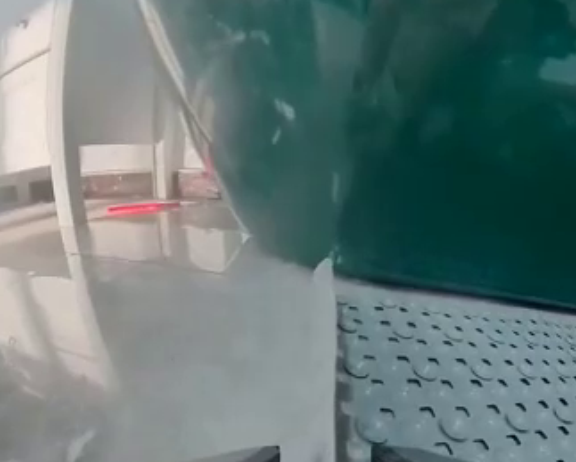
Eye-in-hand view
[request] is point 411,429 more distant from the lens than point 394,336
[reply] No.
[request] Does the camera see point 314,321 at a greater distance than point 207,197?
[reply] No.
[request] Say the depth of point 86,257. Tell me briefly.
[reply] Approximately 16.0 inches.
[request] For point 236,425 and point 334,145, which is farther from the camera? Tell me briefly.
[reply] Farther: point 334,145
